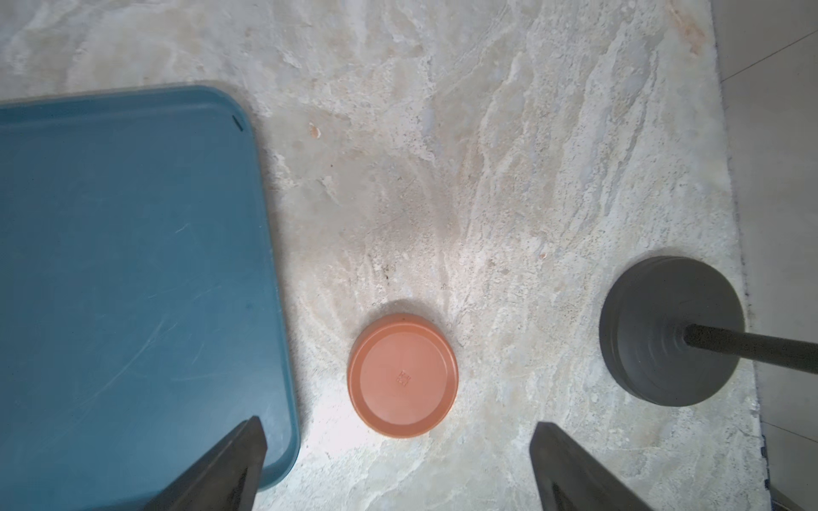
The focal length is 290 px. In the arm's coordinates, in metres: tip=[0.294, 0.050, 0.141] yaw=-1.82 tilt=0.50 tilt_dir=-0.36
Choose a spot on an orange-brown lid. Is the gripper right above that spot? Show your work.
Orange-brown lid: pixel (402, 376)
Going straight down, the gripper lands at: (388, 351)
Offset right in the image ≈ 0.011 m
Offset up in the image ≈ -0.017 m
Image right, in the arm's axes = (cos(yaw), sin(yaw)) = (cos(-1.82), sin(-1.82)) = (-0.247, -0.969)
Image up, in the arm's axes = (-sin(yaw), cos(yaw)) = (0.969, -0.247)
Move = offset right × image right + offset up × image up = 0.011 × (-0.247, -0.969) + (-0.017) × (0.969, -0.247) = (-0.019, -0.006) m
Target = tip + move = (0.294, 0.050) + (-0.019, -0.006) = (0.275, 0.044) m
Distance to move = √((-0.019)² + (-0.006)²) = 0.01992 m
Lined up (within 0.02 m)? 0.01992 < 0.02, so yes
